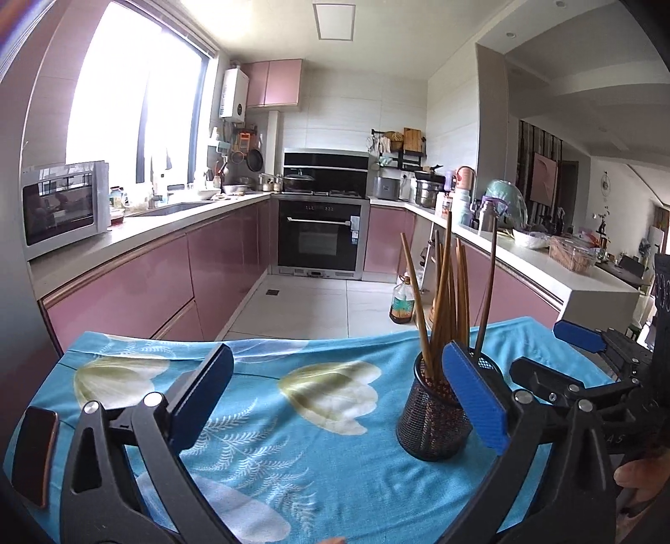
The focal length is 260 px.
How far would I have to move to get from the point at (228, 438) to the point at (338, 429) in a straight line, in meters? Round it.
around 0.12 meters
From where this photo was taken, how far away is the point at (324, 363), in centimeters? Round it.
around 34 centimeters
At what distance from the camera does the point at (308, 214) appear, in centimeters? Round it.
around 231 centimeters
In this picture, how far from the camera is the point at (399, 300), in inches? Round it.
around 70 inches
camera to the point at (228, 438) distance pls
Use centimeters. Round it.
around 21 centimeters
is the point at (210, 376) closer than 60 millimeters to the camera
no
